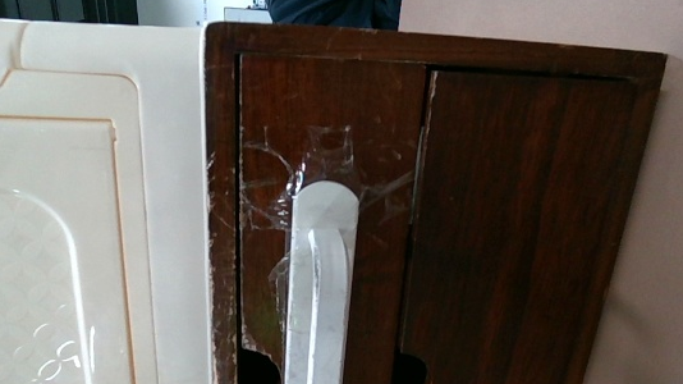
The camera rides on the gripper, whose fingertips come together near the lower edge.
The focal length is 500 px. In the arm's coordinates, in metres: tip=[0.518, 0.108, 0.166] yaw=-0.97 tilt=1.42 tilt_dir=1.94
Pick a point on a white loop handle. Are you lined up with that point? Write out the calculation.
White loop handle: pixel (316, 339)
Where the gripper would land if it went straight down: right of the image
Error right in the image ~ -0.045 m
Error up in the image ~ 0.004 m
Image right, in the arm's axes = (cos(yaw), sin(yaw)) = (cos(-0.97), sin(-0.97)) = (0.565, -0.825)
Image up, in the arm's axes = (-sin(yaw), cos(yaw)) = (0.825, 0.565)
Move = error right * image right + error up * image up = -0.045 * (0.565, -0.825) + 0.004 * (0.825, 0.565) = (-0.022, 0.039) m
Goal = tip + move = (0.518, 0.108) + (-0.022, 0.039) = (0.496, 0.147) m
Distance to move = sqrt((-0.022)**2 + 0.039**2) = 0.045 m
Lined up (within 0.02 m)? 0.045 >= 0.02, so no
